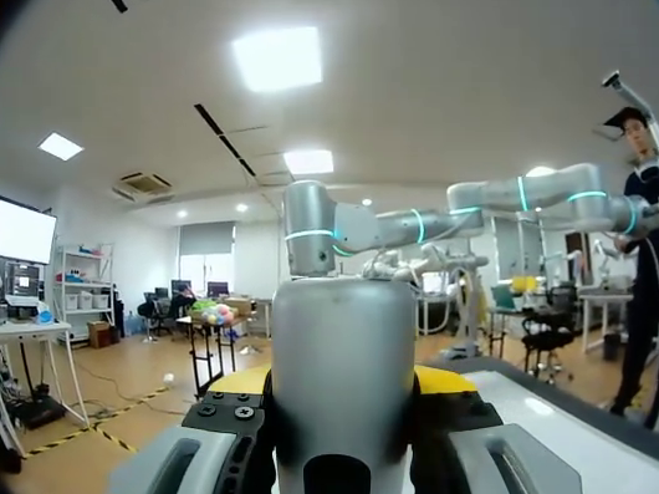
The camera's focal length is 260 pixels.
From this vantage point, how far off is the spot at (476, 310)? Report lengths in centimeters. 201.6 centimeters.
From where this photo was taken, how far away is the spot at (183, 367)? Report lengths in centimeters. 264.2 centimeters.
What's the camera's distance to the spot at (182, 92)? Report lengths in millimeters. 1732 millimeters.
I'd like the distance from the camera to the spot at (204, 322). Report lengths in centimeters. 190.7 centimeters.
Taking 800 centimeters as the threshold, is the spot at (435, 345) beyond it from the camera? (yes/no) No.
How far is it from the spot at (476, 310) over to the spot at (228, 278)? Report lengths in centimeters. 441.4 centimeters.
